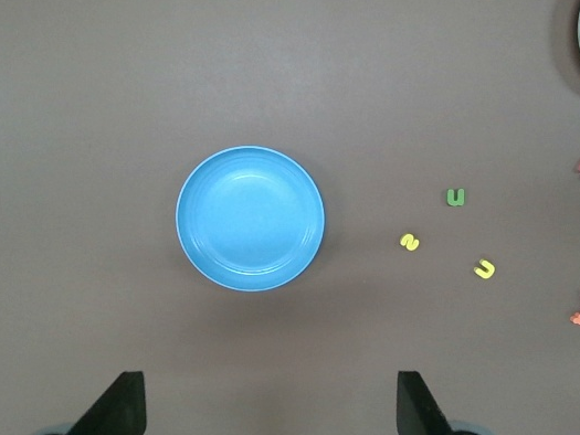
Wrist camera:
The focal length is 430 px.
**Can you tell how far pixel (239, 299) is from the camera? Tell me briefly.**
62.0 cm, roughly.

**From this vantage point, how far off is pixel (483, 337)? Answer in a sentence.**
Its depth is about 63.2 cm.

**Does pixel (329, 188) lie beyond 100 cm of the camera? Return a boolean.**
false

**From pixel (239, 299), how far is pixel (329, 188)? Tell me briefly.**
Estimated: 20.6 cm.

